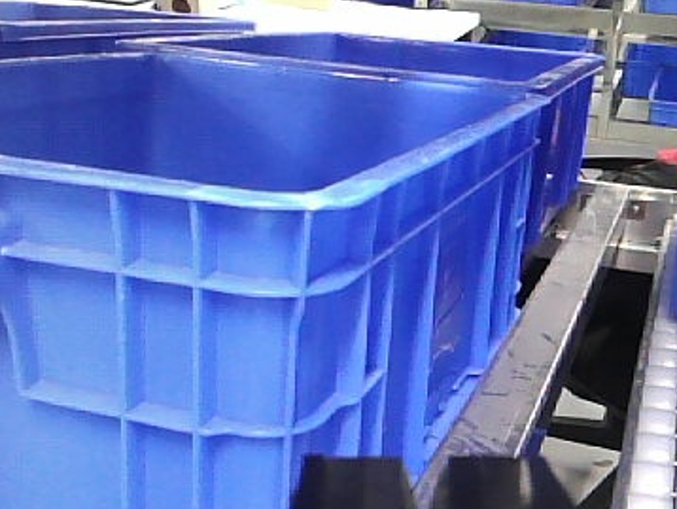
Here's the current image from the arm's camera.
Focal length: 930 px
Where along the depth axis is the blue crate at pixel (180, 320), counting from the camera? 0.282 m, roughly.
How far away from the viewer does the spot at (246, 417) sit? 0.290 m from the camera.
Next: the spot at (413, 322) or the spot at (59, 472), which is closer to the camera? Closer: the spot at (59, 472)
Is the spot at (551, 349) nearer the camera than the spot at (452, 178), or is it the reverse? The spot at (452, 178) is in front.
Tell me how far into the scene the spot at (358, 201) sits, measured from the camera. The depth is 0.280 m.
Could you tell me how far apart the blue crate at pixel (180, 320) and the spot at (358, 201) really are? Close to 0.063 m.
Under 0.19 m from the camera, the spot at (365, 403)? True or false? False
